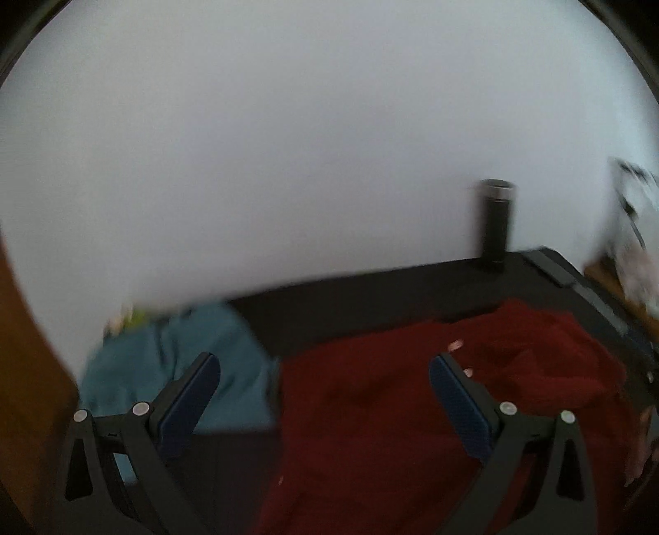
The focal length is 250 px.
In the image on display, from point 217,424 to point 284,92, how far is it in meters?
0.520

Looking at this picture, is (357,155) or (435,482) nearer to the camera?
(435,482)

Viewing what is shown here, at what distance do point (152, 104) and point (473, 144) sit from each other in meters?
0.649

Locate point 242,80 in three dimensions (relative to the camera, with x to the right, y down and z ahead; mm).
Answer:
(-142, -352, 324)

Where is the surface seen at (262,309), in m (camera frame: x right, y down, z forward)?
(-0.115, 0.056, 0.472)

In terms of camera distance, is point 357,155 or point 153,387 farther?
point 357,155

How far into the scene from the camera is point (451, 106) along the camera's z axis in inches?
13.68

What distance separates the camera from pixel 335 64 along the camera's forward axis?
317 millimetres

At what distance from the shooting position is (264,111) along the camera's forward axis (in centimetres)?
35.8

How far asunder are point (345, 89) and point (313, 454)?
52.6 centimetres

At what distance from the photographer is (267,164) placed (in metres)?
0.408

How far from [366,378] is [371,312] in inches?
6.44

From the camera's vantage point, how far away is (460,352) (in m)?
0.263

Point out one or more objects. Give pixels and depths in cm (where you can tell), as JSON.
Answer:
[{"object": "silver band", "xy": [500, 193]}, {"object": "dark red buttoned garment", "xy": [412, 411], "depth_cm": 21.7}, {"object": "teal garment", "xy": [173, 362], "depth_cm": 31.2}, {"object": "black table", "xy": [370, 304], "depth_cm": 43.4}]

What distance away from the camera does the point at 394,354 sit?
0.285 m

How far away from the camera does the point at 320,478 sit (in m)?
0.188

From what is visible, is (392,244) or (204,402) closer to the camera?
(204,402)

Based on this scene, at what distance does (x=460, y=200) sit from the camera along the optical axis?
1.456ft
